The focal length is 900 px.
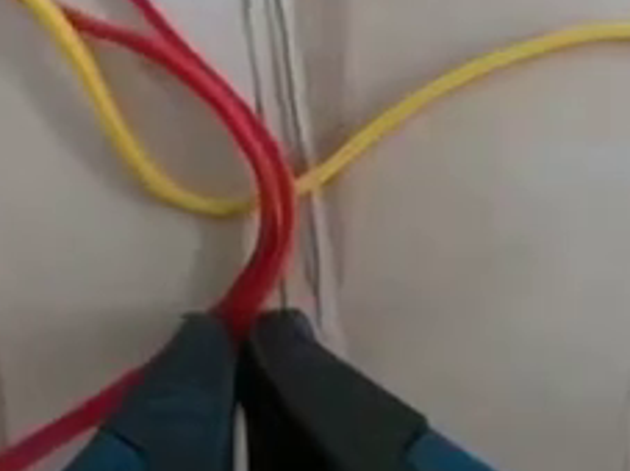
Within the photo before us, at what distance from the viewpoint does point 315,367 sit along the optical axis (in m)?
0.088

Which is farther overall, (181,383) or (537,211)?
(537,211)

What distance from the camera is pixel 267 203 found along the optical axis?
0.107 metres

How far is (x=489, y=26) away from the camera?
0.108m

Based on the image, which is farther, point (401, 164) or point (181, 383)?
point (401, 164)

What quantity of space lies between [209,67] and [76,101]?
0.66 inches

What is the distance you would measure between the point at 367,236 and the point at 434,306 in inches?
0.45

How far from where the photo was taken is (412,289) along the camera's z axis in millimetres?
110

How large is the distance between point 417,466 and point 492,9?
0.193 feet

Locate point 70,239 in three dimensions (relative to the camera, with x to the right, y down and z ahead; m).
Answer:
(-0.030, 0.001, 0.107)

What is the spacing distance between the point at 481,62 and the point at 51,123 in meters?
0.051

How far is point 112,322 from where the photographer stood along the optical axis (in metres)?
0.109

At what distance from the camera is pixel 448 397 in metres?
0.112

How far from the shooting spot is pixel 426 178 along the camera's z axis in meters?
0.109

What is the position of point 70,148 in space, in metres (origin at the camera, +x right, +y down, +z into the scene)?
(-0.030, -0.011, 0.106)

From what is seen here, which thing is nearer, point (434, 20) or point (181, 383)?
point (181, 383)

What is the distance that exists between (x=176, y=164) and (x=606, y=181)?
0.050m

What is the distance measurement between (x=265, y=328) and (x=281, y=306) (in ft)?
0.039

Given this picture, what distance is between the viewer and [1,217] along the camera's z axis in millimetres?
106

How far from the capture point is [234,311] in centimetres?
10.7

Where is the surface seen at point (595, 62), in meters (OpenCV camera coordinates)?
(0.031, -0.020, 0.109)
